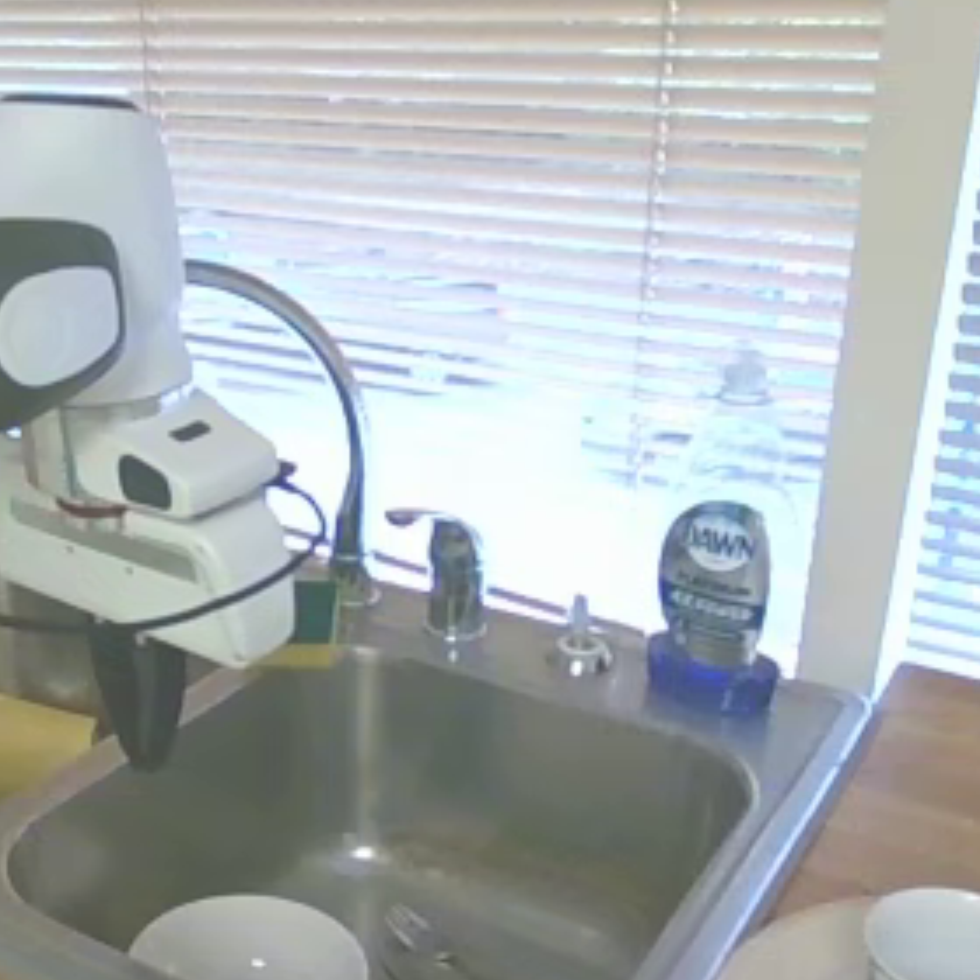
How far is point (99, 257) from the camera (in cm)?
56.8
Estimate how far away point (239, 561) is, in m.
0.63
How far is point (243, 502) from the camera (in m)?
0.64
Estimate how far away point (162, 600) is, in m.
0.67
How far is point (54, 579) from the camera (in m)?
0.73
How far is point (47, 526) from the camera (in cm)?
71.9
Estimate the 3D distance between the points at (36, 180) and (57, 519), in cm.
19.6
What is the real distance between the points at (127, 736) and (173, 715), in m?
0.04
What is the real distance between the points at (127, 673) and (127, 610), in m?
0.06
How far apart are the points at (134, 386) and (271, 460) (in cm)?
7.1
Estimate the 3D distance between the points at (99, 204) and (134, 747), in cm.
30.4
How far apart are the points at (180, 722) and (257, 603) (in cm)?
12.7
